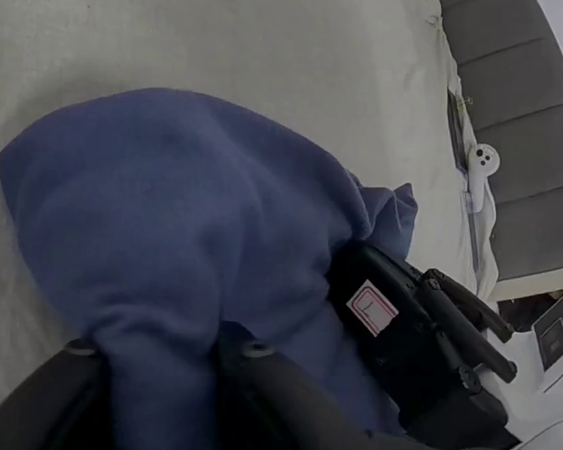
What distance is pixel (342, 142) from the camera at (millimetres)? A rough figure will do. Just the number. 269
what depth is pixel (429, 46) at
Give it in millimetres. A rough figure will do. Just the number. 698
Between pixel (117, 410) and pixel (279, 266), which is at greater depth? pixel (279, 266)
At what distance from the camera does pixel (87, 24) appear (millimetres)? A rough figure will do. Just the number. 106
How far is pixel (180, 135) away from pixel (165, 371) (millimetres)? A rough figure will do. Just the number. 63
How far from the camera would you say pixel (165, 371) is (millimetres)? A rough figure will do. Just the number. 88
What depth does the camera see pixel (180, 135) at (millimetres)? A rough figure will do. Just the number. 103
